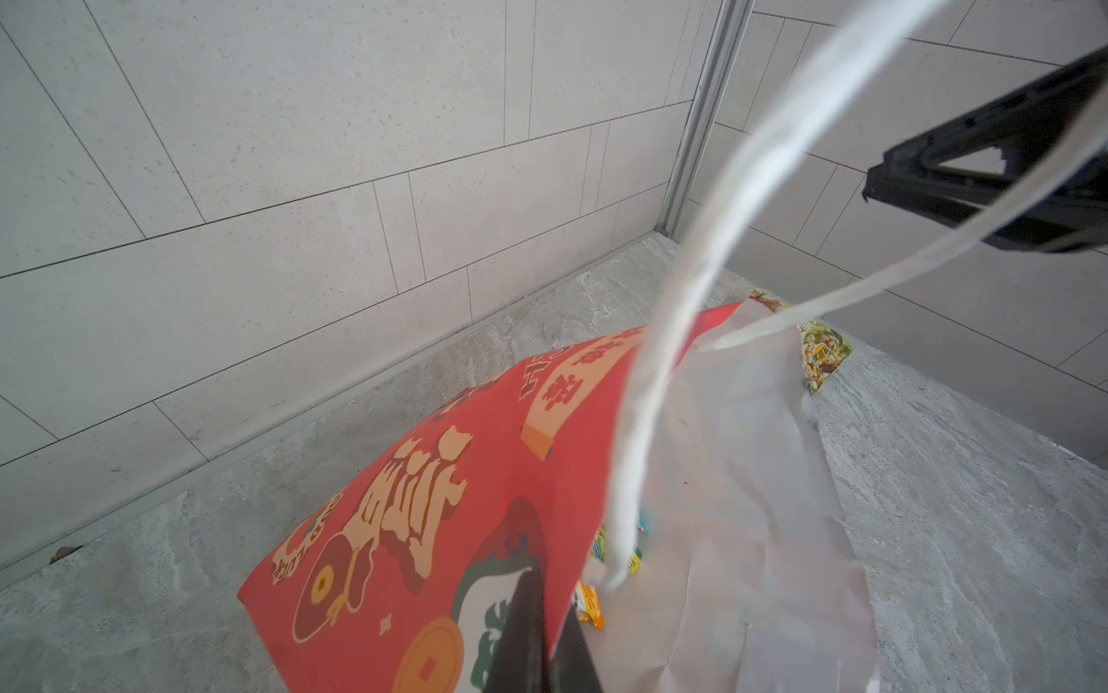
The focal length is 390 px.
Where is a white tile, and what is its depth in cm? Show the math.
Location: (128, 321)
Edge pixels: (171, 233), (208, 374)
Span in the image = sqrt((208 - 171)^2 + (374 - 233)^2) = 146 px
Actual span ≈ 12.1 cm
Distance from the camera = focal length * actual span / span in the image = 390 * 12.1 / 146 = 32.3 cm
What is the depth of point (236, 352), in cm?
36.8
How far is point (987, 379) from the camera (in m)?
0.572
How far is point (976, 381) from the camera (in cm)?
58.1
